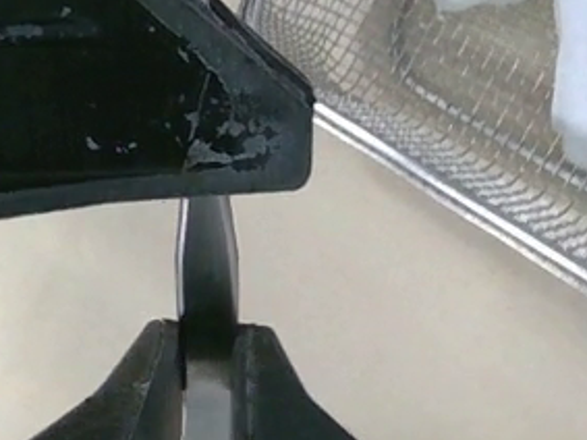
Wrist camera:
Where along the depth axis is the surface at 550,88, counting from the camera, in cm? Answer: About 30.8 cm.
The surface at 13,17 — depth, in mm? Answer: About 114 mm.
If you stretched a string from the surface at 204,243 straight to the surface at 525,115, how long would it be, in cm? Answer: About 19.8 cm.
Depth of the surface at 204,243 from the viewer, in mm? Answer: About 142 mm.
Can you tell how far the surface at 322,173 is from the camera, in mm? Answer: About 351 mm.
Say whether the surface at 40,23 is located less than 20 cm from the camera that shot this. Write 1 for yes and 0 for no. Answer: 1
